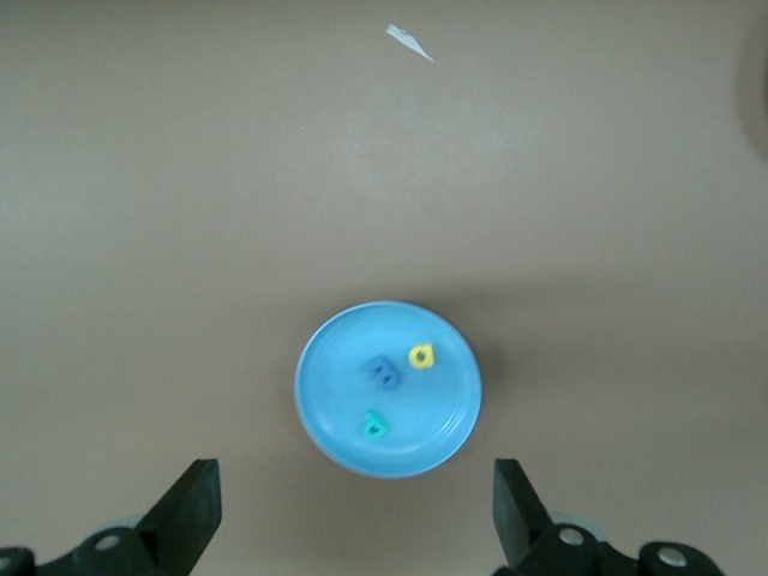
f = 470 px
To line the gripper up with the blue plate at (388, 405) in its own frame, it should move 10 mm right and 93 mm down.
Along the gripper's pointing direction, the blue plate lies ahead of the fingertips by 346 mm.
